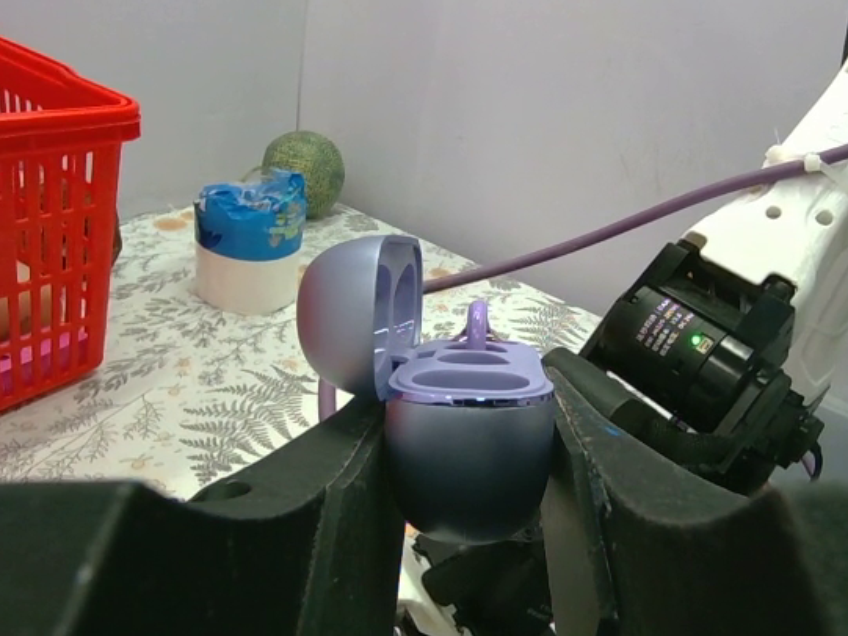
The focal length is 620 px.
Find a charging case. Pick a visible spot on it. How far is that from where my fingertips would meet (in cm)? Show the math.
Where the fingertips would meet: pixel (474, 377), depth ≈ 14.9 cm
Charging case: pixel (469, 415), depth ≈ 8.9 cm
Ahead = object depth - fingertip depth = 8.9 - 14.9 = -6.0 cm
Right of the fingertips ≈ 0.0 cm
Down from the fingertips ≈ -0.2 cm
Distance = √(ahead² + right² + down²) = √((-6.0)² + 0.0² + (-0.2)²) = 6.0 cm
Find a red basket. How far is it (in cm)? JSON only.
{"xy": [61, 129], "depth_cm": 39.3}
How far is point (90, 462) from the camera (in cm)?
45.7
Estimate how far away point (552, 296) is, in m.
0.862
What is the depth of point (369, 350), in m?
0.091
